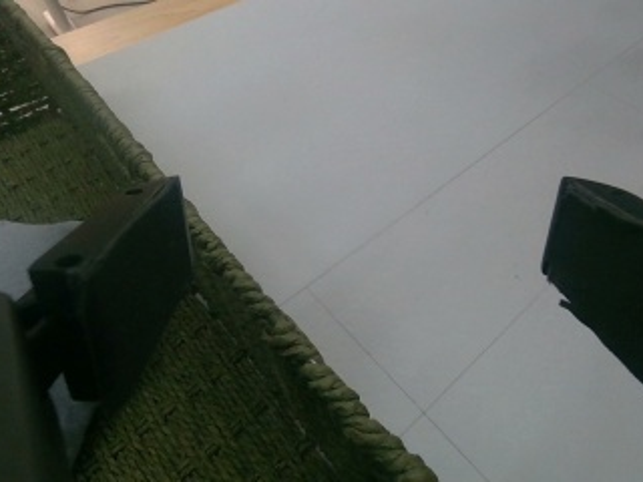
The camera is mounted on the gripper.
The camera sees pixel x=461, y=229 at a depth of 275 millimeters.
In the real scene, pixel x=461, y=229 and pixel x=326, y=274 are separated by 92 millimeters, point to point.
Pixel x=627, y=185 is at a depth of 295 millimeters.
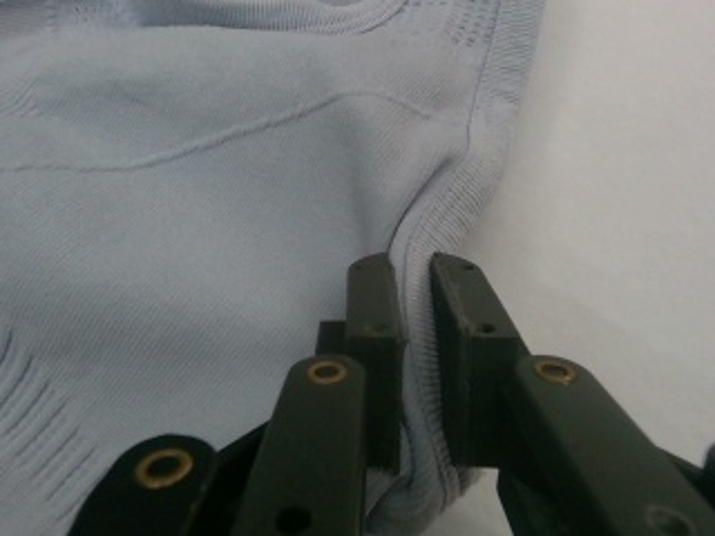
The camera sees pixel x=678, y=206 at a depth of 145 millimeters.
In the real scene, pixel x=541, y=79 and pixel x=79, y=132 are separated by 160 millimeters, point to point.
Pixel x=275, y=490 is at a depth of 50 millimeters.
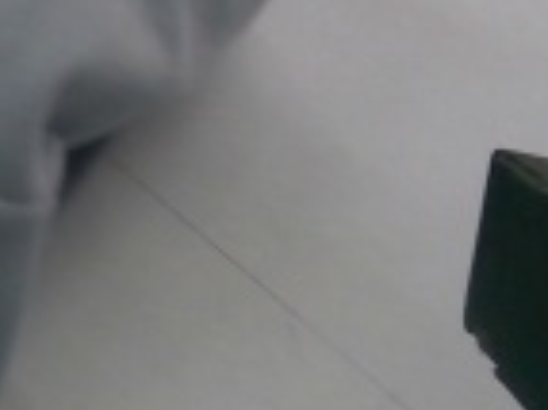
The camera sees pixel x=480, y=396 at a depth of 207 millimeters.
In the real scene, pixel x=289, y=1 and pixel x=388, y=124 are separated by 60 millimeters, point to point.
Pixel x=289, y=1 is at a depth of 286 millimeters.
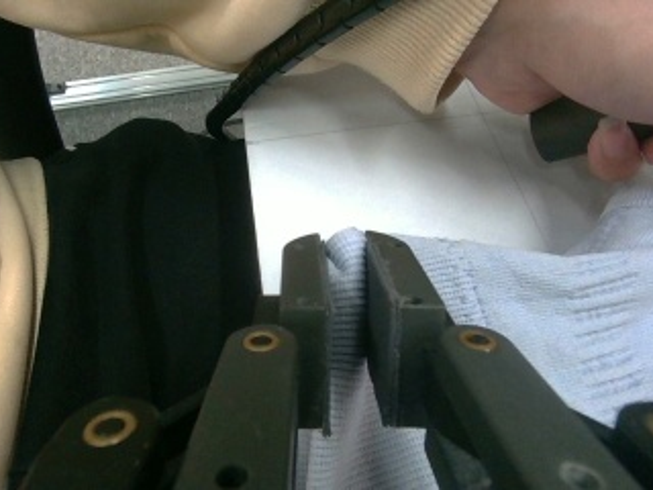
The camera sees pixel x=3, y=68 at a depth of 312 millimeters.
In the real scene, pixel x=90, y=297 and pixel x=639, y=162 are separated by 245 millimeters, point to point.
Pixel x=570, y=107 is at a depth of 168 millimeters.
